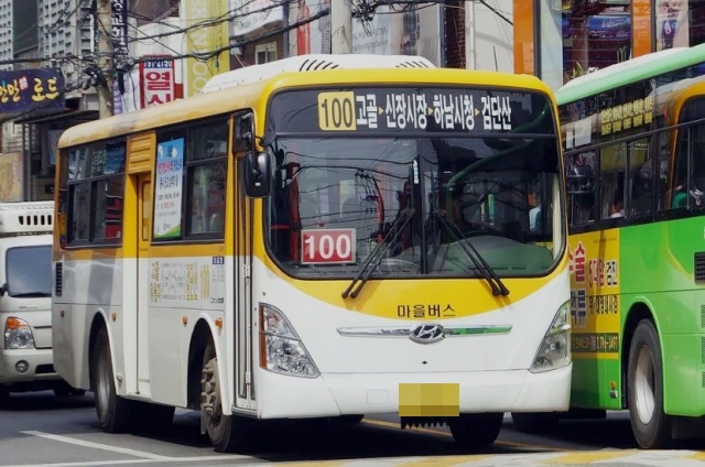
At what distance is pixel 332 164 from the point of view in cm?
1223

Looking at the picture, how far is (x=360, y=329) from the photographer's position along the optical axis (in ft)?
39.7

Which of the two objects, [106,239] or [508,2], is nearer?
[106,239]

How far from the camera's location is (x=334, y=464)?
11.6 m

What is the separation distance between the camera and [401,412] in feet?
39.4

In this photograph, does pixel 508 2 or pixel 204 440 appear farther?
pixel 508 2

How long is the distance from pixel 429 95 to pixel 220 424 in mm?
3099

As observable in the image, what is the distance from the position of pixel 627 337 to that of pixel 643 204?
1.16 metres

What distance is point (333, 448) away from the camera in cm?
1402

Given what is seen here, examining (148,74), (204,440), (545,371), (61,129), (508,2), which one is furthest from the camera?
(61,129)

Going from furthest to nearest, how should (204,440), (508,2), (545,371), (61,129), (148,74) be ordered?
(61,129) > (148,74) > (508,2) > (204,440) > (545,371)

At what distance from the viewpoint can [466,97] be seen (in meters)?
12.7

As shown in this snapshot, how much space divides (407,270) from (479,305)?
0.60 metres

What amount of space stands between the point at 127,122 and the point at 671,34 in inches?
443

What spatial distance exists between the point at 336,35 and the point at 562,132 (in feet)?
24.1

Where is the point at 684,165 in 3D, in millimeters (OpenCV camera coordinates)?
(2458, -501, 12367)

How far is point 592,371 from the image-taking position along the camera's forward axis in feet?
46.6

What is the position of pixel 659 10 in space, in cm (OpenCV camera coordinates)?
(450, -327, 2450)

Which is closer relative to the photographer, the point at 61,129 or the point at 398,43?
the point at 398,43

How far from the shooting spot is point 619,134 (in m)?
13.8

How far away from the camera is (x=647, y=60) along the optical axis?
13.6 meters

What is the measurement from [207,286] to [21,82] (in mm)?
24622

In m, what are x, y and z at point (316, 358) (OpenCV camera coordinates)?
(-0.26, 0.90, 12.01)
